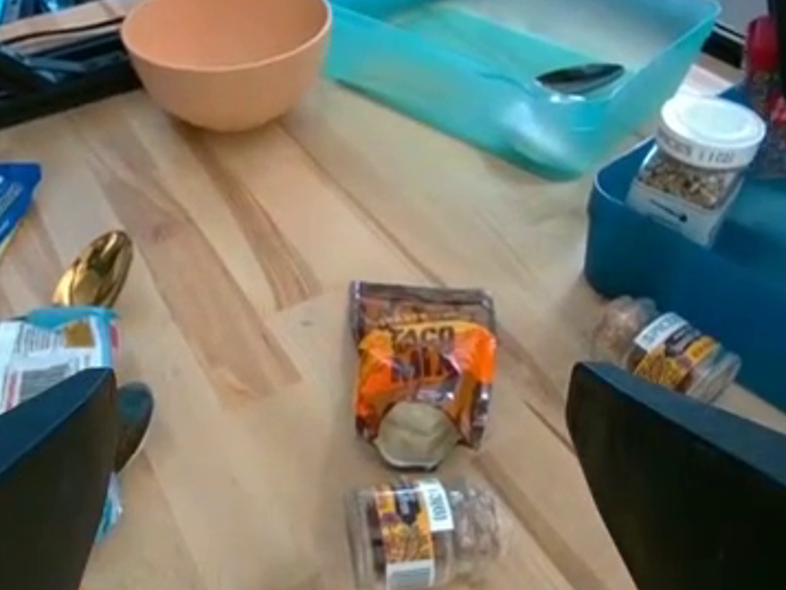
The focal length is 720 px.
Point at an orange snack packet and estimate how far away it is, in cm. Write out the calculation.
Pixel: (420, 327)
Edge pixels: (359, 361), (493, 367)
Span in pixels = √((493 − 359)² + (367 − 361)²) = 134 px
Physical span ≈ 6.4 cm
Depth = focal length × physical span / span in pixels = 720 × 6.4 / 134 = 34.4 cm
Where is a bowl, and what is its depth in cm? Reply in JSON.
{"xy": [225, 38], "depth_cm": 57.0}
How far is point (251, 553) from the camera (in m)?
0.305
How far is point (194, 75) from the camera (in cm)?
46.6
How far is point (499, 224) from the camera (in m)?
0.449
